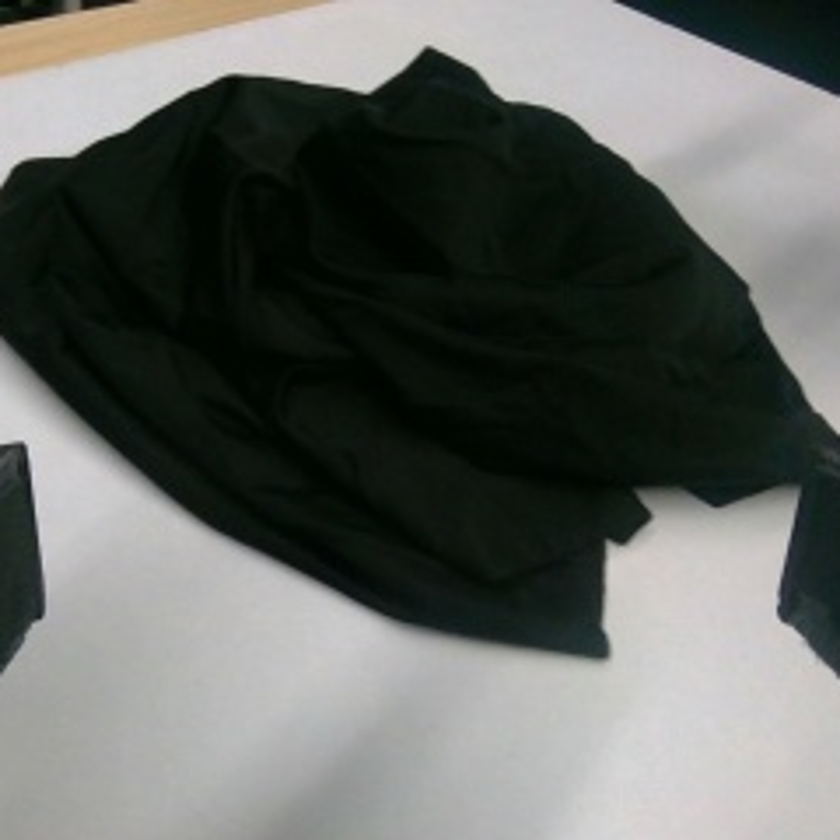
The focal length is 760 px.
### In the real world, how wide is the black garment?
200 millimeters

### How far does the camera sit from the black garment?
213 millimeters

